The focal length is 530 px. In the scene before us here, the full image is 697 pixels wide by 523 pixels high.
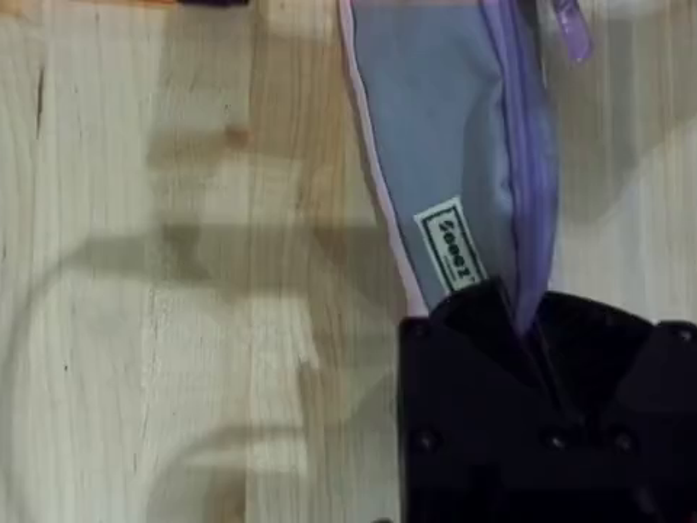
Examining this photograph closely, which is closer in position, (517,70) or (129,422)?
(517,70)

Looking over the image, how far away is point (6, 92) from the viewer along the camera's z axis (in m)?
0.250

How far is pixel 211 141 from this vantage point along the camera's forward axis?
258 mm

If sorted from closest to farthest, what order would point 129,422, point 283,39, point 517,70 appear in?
point 517,70, point 129,422, point 283,39

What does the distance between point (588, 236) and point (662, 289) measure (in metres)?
0.052

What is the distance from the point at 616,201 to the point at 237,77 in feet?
0.682

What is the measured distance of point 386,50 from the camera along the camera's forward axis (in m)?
0.227

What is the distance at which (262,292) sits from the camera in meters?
0.255

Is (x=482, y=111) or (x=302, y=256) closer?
(x=482, y=111)

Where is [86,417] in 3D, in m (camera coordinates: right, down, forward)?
(-0.115, 0.069, 0.242)

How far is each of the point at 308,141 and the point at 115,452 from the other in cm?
16.7

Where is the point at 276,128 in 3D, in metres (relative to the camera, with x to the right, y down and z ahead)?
(-0.035, -0.065, 0.262)

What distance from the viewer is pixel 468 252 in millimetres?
193

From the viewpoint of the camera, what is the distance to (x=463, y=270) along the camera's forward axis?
19.5 cm

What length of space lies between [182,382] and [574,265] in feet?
0.671

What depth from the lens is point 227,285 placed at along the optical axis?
0.253 metres

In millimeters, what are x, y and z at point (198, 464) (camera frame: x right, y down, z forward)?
(-68, 92, 245)

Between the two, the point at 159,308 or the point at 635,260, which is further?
the point at 635,260

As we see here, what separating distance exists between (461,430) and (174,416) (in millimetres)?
169

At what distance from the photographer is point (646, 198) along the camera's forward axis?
0.281 metres

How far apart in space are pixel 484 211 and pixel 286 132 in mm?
118

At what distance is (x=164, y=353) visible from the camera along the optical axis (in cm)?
24.8

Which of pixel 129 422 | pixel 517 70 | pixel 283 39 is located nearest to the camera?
pixel 517 70
